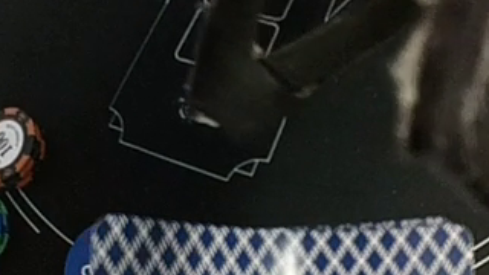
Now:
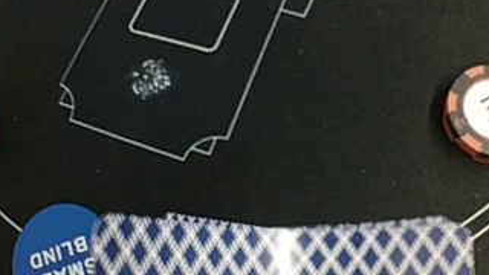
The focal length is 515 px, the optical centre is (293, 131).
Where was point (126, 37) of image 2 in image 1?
[171, 64]
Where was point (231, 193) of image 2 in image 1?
[271, 211]
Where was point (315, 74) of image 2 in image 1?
[349, 101]
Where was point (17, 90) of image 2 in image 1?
[68, 112]
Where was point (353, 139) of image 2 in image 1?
[385, 163]
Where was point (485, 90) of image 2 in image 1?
out of view
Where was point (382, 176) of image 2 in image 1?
[411, 197]
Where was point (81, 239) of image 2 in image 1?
hidden
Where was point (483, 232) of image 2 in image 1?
out of view
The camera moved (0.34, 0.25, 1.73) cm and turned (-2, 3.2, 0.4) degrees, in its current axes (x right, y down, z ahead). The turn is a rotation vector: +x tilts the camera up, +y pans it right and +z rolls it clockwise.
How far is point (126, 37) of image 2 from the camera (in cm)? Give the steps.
Match in image 1: (171, 64)
Lens distortion: too large to triangulate
Estimated depth ≈ 22.8 cm
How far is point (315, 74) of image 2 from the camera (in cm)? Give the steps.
Match in image 1: (349, 101)
Lens distortion: small
With the camera's turn undone = (349, 101) rotated by (2, -3.2, -0.4) degrees = (320, 83)
Parallax in y = 83 − 74 = 9 px, too small to triangulate
Estimated depth ≈ 21.6 cm
